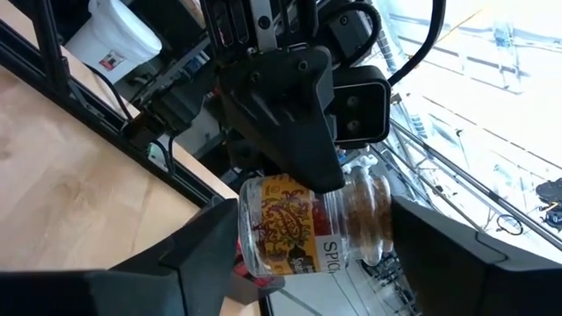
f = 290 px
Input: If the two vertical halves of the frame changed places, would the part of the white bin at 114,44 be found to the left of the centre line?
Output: no
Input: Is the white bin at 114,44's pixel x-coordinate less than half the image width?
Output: yes
